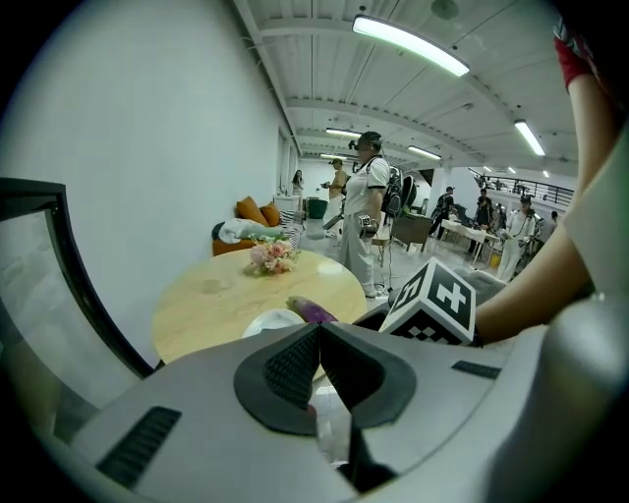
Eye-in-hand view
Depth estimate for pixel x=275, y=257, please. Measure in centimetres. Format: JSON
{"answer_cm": 46.3}

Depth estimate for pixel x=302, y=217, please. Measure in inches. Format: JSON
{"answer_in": 101.1}

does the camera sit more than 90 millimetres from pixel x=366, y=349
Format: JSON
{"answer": false}

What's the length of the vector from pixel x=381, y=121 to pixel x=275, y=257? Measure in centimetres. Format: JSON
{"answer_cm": 411.0}

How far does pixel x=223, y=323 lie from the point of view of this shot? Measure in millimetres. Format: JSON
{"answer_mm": 261}

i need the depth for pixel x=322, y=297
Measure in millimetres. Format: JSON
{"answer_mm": 375}

